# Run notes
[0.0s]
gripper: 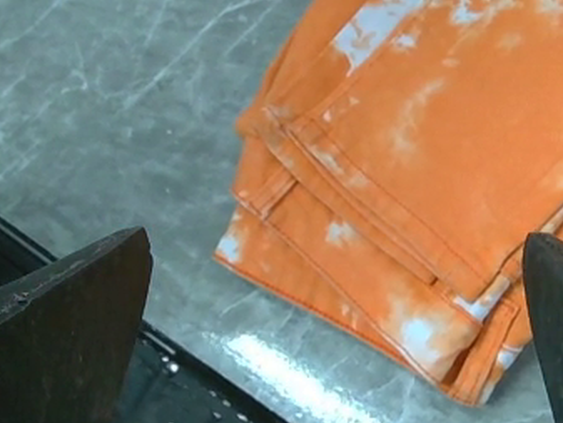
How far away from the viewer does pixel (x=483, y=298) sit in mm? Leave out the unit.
325
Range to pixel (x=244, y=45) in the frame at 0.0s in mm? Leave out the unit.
476
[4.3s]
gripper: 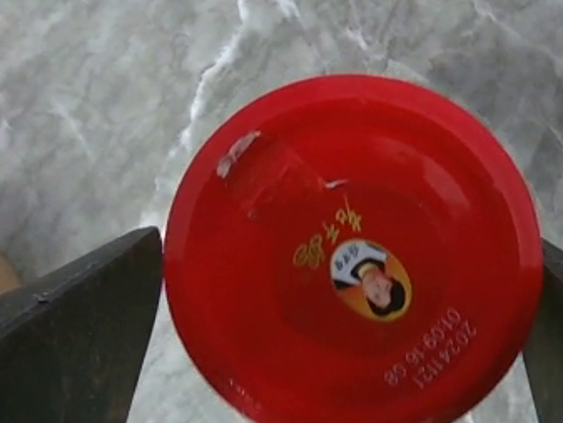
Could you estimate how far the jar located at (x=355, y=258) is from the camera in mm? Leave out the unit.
111
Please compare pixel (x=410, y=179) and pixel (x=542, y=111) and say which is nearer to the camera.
pixel (x=410, y=179)
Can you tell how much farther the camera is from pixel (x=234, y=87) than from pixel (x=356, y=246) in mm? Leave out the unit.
139
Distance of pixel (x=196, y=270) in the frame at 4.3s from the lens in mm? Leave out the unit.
115
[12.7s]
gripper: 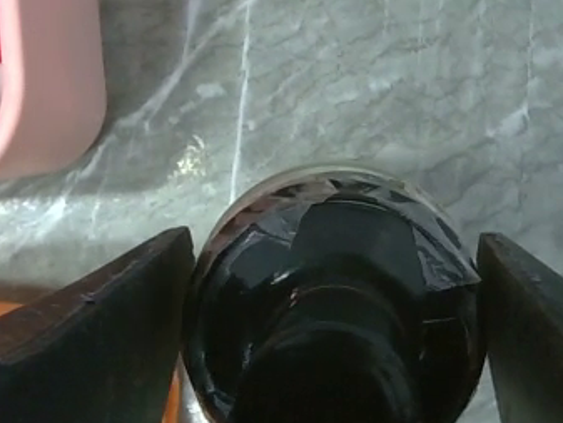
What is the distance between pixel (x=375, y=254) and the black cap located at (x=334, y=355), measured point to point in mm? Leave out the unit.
25
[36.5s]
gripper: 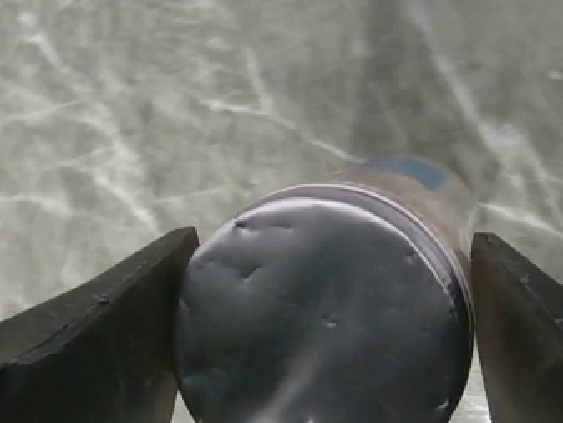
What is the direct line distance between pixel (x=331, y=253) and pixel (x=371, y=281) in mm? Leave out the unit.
9
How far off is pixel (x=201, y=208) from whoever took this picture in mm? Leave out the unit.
282
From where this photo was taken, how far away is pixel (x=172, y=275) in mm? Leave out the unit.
132
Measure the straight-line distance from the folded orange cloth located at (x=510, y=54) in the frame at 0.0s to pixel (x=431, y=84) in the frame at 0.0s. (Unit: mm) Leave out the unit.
48
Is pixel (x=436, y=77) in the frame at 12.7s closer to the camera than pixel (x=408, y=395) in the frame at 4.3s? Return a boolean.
False
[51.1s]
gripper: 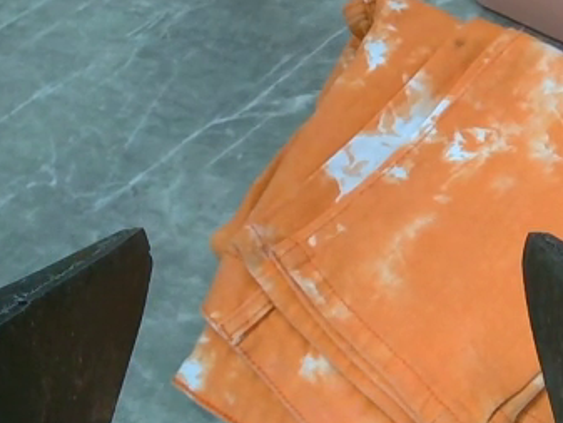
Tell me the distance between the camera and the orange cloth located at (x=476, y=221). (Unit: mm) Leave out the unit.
364
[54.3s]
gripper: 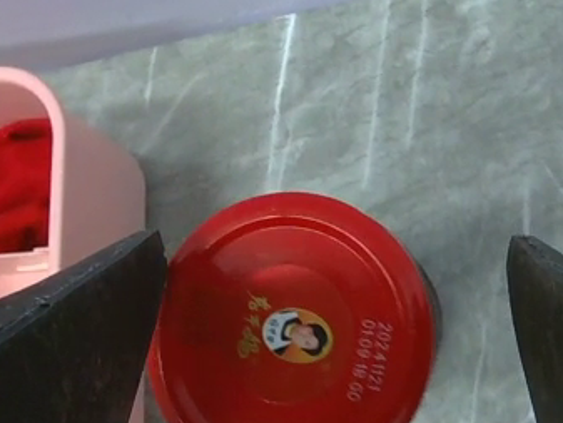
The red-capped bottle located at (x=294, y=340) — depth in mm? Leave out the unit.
146
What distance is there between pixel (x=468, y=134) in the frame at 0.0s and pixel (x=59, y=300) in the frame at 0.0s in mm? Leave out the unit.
290
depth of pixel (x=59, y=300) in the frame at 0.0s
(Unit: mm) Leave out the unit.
113
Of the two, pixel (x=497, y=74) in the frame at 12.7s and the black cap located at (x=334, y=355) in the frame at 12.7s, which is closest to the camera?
black cap located at (x=334, y=355) in the frame at 12.7s
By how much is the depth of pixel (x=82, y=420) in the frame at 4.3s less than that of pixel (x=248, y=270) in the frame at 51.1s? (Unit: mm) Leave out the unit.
262
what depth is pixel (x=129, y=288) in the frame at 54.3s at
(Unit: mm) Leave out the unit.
132
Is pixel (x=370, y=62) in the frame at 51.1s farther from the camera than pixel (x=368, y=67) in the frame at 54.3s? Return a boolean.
True
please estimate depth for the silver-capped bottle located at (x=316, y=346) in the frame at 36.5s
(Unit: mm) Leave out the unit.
119
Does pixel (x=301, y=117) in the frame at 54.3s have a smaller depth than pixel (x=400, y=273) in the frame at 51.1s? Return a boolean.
True
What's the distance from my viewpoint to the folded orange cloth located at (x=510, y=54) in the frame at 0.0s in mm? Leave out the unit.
360
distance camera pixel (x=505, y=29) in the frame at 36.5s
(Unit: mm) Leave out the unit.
250
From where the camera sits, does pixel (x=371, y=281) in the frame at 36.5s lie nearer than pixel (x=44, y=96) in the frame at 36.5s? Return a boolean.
True
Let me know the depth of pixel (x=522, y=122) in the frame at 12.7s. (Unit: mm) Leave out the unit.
221
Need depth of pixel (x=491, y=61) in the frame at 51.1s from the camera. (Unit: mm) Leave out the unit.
393
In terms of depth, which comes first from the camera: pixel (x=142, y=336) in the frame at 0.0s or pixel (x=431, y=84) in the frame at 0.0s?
pixel (x=431, y=84) in the frame at 0.0s
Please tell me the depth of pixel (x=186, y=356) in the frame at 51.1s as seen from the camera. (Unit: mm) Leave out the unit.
416
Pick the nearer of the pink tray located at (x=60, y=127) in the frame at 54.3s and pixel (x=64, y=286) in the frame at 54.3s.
pixel (x=64, y=286) in the frame at 54.3s
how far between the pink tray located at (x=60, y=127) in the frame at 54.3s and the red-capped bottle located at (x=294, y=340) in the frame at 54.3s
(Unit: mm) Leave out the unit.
126
